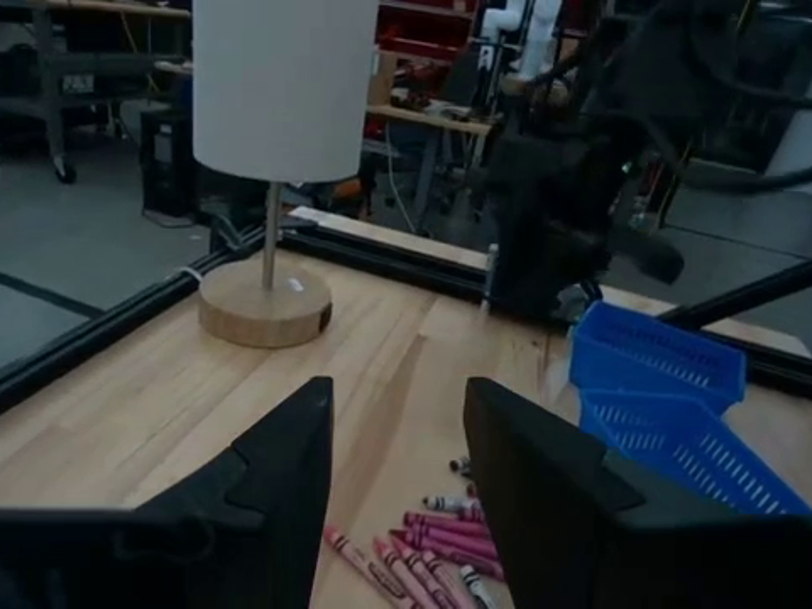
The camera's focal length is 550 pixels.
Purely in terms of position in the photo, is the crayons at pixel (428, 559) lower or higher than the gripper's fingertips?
lower
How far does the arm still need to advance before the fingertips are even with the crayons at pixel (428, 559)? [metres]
~0.177 m
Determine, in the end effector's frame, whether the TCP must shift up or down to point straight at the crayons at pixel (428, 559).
down
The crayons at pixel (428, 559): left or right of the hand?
right
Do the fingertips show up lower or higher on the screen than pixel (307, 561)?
higher
